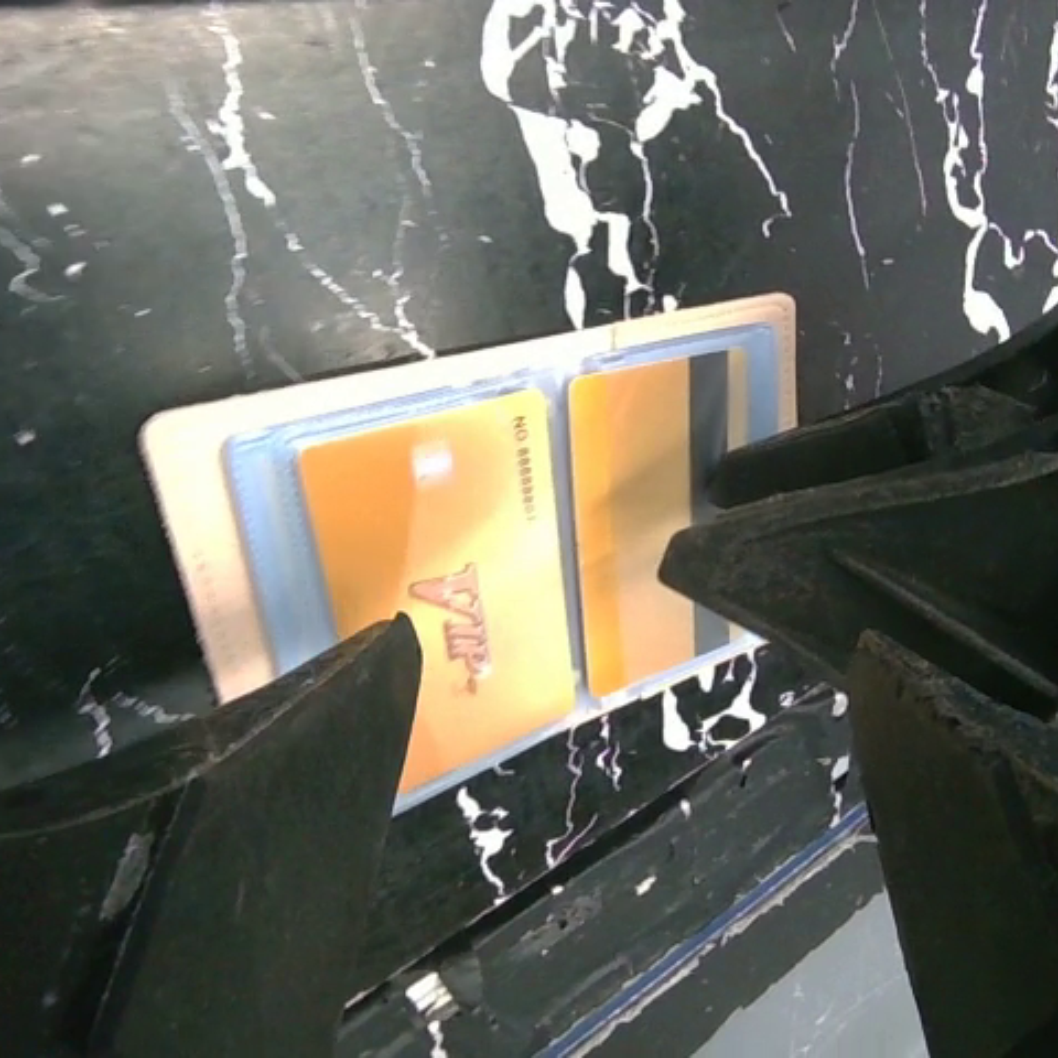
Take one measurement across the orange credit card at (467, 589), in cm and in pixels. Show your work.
True span ≈ 5.3 cm
Edges: (336, 622), (561, 567)
Apparent span = √((561 - 336)² + (622 - 567)²) = 232 px
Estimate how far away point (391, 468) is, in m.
0.17
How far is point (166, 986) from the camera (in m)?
0.07
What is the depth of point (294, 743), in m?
0.09
